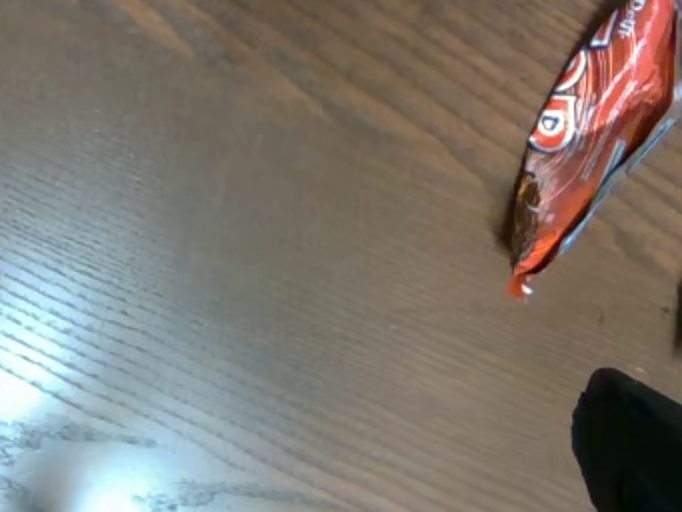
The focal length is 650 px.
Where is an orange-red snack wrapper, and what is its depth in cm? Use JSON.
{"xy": [615, 103], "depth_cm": 31.5}
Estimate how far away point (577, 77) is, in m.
0.33
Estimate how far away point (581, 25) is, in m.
0.33
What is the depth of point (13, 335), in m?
0.31
